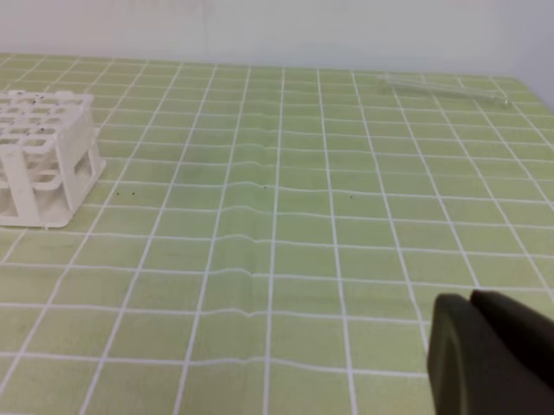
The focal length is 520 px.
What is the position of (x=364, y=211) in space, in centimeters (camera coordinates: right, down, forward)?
(8.1, -0.9, 44.0)

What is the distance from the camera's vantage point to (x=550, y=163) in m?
0.525

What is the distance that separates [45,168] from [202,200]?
0.404ft

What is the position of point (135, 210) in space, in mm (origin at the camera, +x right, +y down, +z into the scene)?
(-108, -10, 430)

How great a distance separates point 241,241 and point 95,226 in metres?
0.115

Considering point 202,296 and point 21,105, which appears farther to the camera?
point 21,105

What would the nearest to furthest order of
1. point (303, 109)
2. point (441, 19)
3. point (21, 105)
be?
point (21, 105) < point (303, 109) < point (441, 19)

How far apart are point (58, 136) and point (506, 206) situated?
36.6 centimetres

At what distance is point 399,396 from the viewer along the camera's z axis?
0.286 m

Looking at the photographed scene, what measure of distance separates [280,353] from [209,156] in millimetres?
256

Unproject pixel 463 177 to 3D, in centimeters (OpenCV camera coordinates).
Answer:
(18.3, -4.2, 49.4)

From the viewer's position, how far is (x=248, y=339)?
1.039ft

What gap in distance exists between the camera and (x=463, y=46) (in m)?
0.738

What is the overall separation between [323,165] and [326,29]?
310mm

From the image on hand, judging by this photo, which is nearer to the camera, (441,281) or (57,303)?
(57,303)

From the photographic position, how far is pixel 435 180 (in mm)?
489

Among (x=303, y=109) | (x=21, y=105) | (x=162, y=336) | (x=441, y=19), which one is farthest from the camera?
(x=441, y=19)

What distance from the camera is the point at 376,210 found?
442 millimetres

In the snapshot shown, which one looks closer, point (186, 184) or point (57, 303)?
point (57, 303)

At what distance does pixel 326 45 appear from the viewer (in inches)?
29.25

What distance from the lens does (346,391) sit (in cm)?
28.8

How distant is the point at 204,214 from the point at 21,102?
0.176m

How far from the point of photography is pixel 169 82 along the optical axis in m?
0.681
